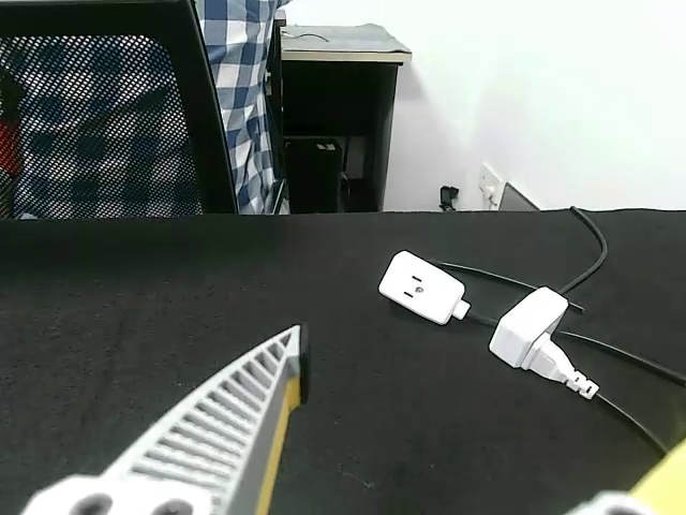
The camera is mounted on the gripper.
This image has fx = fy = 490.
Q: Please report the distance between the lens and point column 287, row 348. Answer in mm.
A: 119 millimetres.
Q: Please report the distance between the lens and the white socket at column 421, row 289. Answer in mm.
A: 283 millimetres.
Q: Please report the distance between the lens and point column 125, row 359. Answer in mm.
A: 250 millimetres.
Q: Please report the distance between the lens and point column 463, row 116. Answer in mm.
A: 1424 millimetres.
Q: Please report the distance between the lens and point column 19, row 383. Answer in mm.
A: 237 millimetres.
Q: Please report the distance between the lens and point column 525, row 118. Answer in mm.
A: 1129 millimetres.
